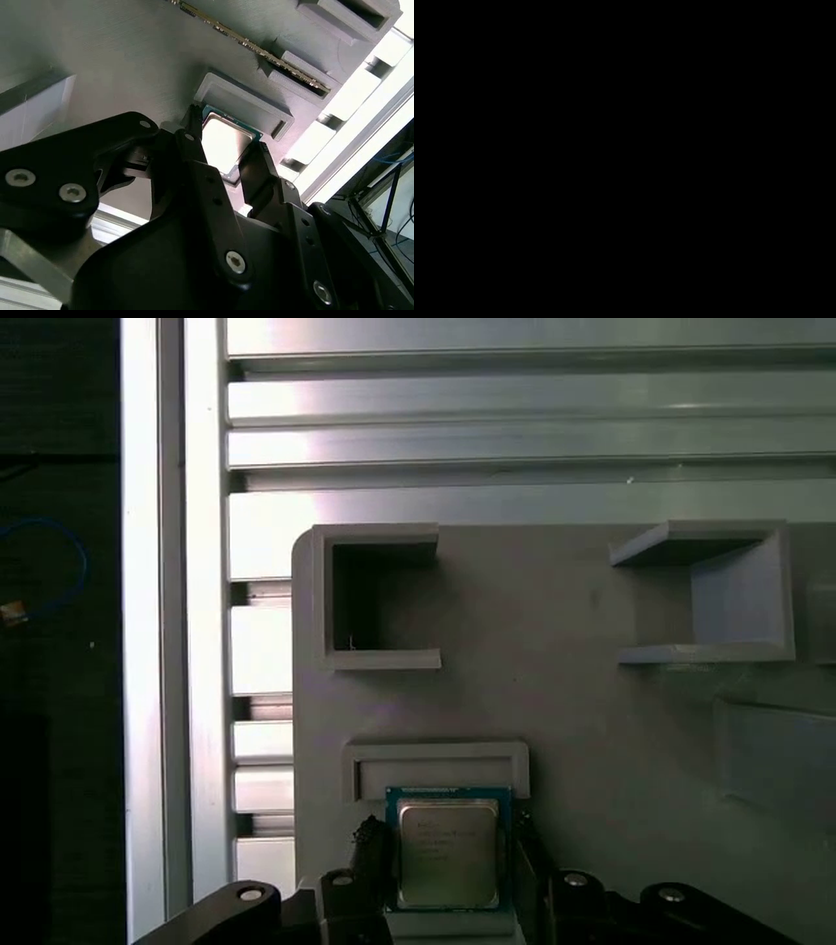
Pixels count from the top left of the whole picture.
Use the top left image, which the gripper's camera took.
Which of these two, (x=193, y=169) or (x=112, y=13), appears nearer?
(x=193, y=169)

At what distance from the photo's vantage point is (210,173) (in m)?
0.092

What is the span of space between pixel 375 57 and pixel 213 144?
0.351ft

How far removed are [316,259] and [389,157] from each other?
1307 mm

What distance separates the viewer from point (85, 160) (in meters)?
0.077

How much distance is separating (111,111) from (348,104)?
151 mm

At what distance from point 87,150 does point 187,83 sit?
0.277 ft

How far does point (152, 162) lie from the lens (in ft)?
0.373

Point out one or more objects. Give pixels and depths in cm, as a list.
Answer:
- grey fixture (130, 58): 14.4 cm
- cpu (221, 137): 14.7 cm

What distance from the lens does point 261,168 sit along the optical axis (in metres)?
0.138

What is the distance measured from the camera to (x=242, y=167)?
0.511 feet

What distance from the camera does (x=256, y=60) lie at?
14.2 cm

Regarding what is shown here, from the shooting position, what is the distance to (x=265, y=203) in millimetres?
126

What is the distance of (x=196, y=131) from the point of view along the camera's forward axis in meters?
0.123

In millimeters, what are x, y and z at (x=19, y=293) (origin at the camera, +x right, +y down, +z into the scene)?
(-218, 164, 295)

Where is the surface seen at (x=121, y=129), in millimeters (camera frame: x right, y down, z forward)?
(-33, -9, 99)

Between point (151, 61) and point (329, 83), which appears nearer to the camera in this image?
point (329, 83)
